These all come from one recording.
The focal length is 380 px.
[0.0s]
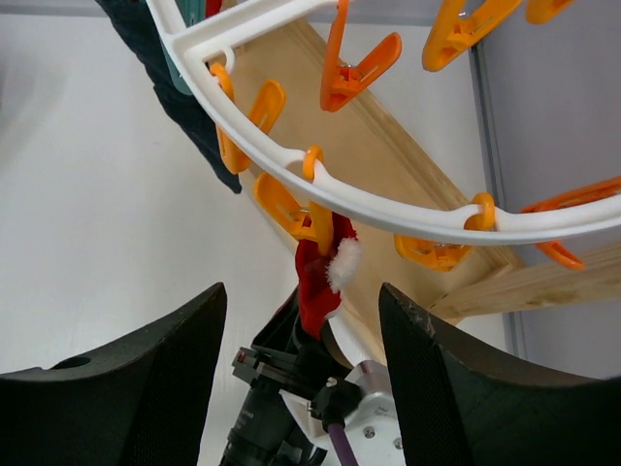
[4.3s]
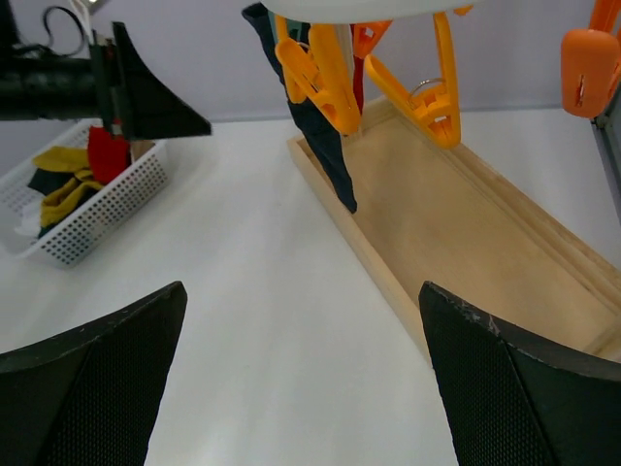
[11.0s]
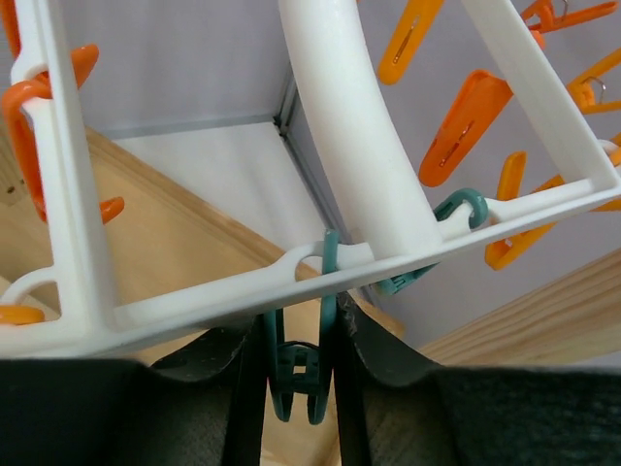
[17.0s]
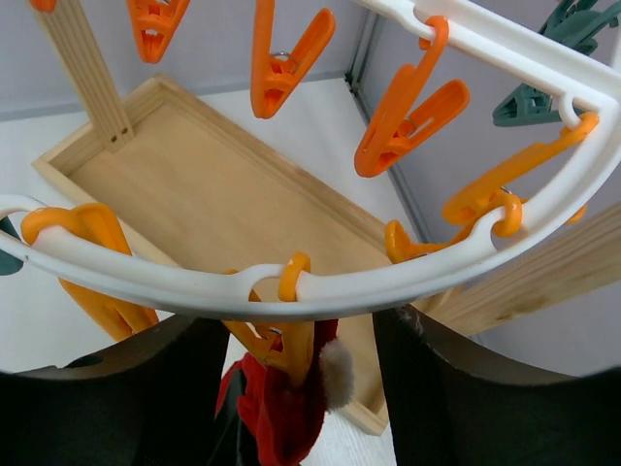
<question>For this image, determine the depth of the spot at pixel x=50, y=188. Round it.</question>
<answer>Seen from the camera, the spot at pixel x=50, y=188 lies at a depth of 55 cm.</answer>
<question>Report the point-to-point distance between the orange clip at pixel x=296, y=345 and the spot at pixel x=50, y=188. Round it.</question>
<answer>The 3D distance between the orange clip at pixel x=296, y=345 and the spot at pixel x=50, y=188 comes to 59 cm.</answer>
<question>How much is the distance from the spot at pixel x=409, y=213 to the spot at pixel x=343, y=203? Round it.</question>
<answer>distance from the spot at pixel x=409, y=213 to the spot at pixel x=343, y=203 is roughly 15 cm</answer>
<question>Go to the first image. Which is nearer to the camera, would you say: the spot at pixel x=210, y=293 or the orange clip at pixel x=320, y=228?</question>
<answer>Depth-wise, of the spot at pixel x=210, y=293 and the orange clip at pixel x=320, y=228, the nearer is the spot at pixel x=210, y=293.</answer>
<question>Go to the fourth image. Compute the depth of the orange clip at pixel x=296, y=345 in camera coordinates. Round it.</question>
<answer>The orange clip at pixel x=296, y=345 has a depth from the camera of 11 cm.</answer>
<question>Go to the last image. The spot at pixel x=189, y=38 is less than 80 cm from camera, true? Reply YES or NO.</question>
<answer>YES</answer>
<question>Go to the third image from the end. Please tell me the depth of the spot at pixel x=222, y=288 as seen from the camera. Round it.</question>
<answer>The distance between the lens and the spot at pixel x=222, y=288 is 60 cm.</answer>
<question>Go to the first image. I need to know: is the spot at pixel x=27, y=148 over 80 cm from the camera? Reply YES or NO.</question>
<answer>NO</answer>
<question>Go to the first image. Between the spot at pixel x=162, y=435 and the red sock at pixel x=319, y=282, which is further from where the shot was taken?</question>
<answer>Comparing the red sock at pixel x=319, y=282 with the spot at pixel x=162, y=435, the object at greater depth is the red sock at pixel x=319, y=282.</answer>
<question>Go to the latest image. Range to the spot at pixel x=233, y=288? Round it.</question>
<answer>The spot at pixel x=233, y=288 is at a depth of 9 cm.</answer>
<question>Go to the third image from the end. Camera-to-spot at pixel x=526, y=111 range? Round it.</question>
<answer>The spot at pixel x=526, y=111 is at a depth of 69 cm.</answer>
